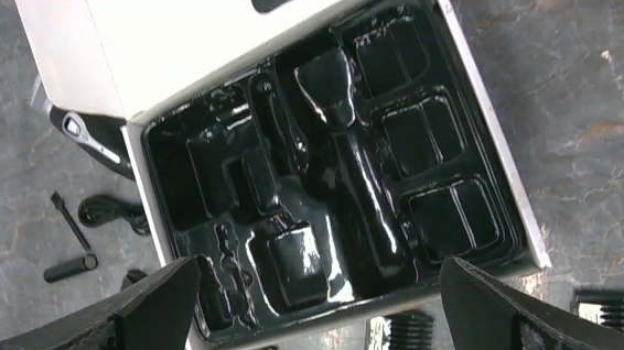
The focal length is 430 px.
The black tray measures 25.4 cm across.
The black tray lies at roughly 31.0 cm from the camera.
